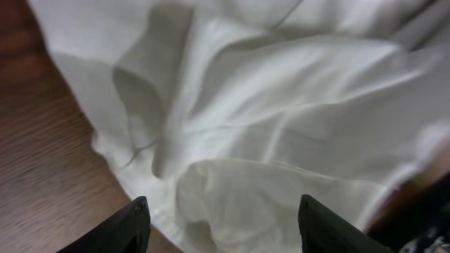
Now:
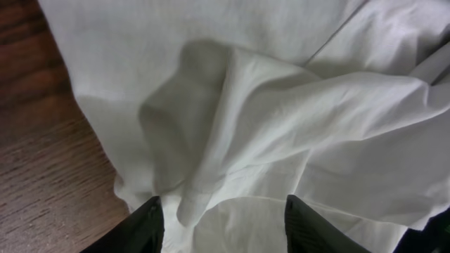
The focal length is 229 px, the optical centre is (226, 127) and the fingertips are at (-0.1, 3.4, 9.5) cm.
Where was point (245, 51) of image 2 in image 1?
[208, 11]
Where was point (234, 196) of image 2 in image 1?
[210, 156]
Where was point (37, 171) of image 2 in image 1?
[22, 127]
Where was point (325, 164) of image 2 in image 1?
[300, 127]
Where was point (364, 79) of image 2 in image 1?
[329, 42]
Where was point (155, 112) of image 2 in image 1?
[128, 72]
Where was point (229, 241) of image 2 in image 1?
[209, 202]
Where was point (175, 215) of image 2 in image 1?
[150, 170]
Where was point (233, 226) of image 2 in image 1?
[213, 188]
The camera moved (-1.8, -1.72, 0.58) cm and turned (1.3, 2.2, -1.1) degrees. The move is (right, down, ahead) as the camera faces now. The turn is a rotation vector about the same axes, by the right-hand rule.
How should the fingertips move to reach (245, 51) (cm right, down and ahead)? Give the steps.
In image 1: (208, 11)
Lens distortion: small
With the camera's turn undone = (208, 11) rotated by (-1.3, -2.2, 1.1) degrees = (202, 17)
Disparity in x = 202 − 245 = -43 px
Pixels from centre = 202 − 226 = -24 px
Depth = (focal length × move right − pixels from centre × move ahead) / disparity = (229 × (-1.8) − (-24) × 0.58) / (-43) = (-412.2 − (-13.92)) / (-43) = -398.28 / (-43) = 9.3 cm
Right of the camera = (x − centre x) × depth / focal length = (245 − 226) × 9.3 / 229 = 0.8 cm
Down from the camera = (y − centre y) × depth / focal length = (51 − 127) × 9.3 / 229 = -3.1 cm
From the fingertips = (right, down, depth) − fingertips = (0.8, -3.1, 9.3) − (-0.1, 3.4, 9.5) = (0.9, -6.5, -0.2) cm
Is that point where the fingertips would close? no
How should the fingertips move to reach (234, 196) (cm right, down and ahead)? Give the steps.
In image 1: (210, 156)
Lens distortion: small
With the camera's turn undone = (210, 156) rotated by (-1.3, -2.2, 1.1) degrees = (200, 161)
Disparity in y = 161 − 196 = -35 px
Pixels from centre = 161 − 127 = 34 px
Depth = (focal length × move down − pixels from centre × move ahead) / disparity = (229 × (-1.72) − 34 × 0.58) / (-35) = (-393.88 − 19.72) / (-35) = -413.6 / (-35) = 11.8 cm
Right of the camera = (x − centre x) × depth / focal length = (234 − 226) × 11.8 / 229 = 0.4 cm
Down from the camera = (y − centre y) × depth / focal length = (196 − 127) × 11.8 / 229 = 3.6 cm
From the fingertips = (right, down, depth) − fingertips = (0.4, 3.6, 11.8) − (-0.1, 3.4, 9.5) = (0.5, 0.2, 2.3) cm
Is that point where the fingertips would close? no
